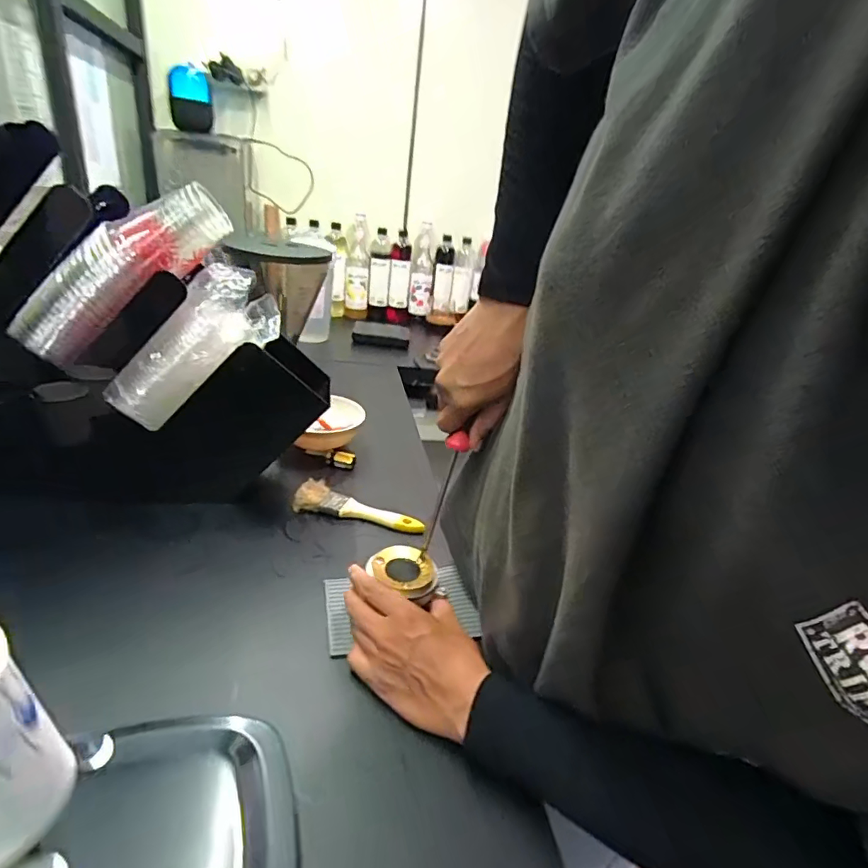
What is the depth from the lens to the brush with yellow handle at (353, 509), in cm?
65.1
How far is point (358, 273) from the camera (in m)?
1.576
